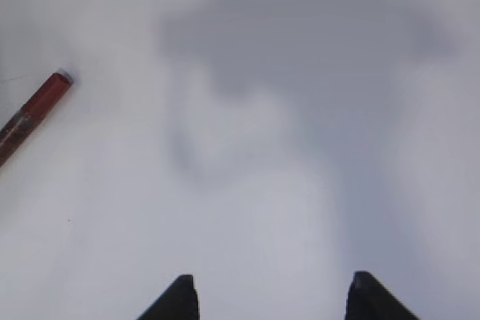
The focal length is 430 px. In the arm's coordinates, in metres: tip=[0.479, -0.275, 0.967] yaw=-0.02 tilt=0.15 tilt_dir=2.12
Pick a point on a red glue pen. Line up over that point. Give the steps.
Red glue pen: at (25, 123)
Spot straight below the gripper: (285, 155)
Gap right in the image ~ -0.165 m
Gap up in the image ~ 0.020 m
Image right, in the arm's axes = (cos(yaw), sin(yaw)) = (cos(-0.02), sin(-0.02)) = (1.000, -0.020)
Image up, in the arm's axes = (-sin(yaw), cos(yaw)) = (0.020, 1.000)
Move = gap right * image right + gap up * image up = -0.165 * (1.000, -0.020) + 0.020 * (0.020, 1.000) = (-0.165, 0.023) m
New position = tip + move = (0.479, -0.275) + (-0.165, 0.023) = (0.314, -0.252) m
Distance to move = sqrt((-0.165)**2 + 0.023**2) = 0.167 m
Lined up before the move (within 0.02 m)? 0.167 >= 0.02, so no
